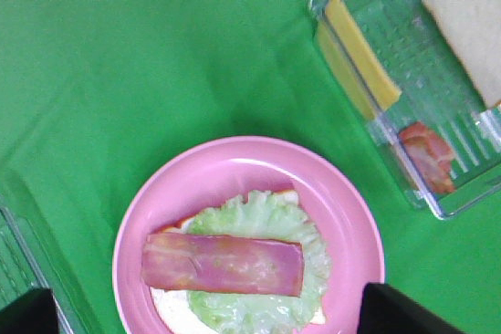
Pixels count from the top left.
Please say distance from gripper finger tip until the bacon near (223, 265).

22.7cm

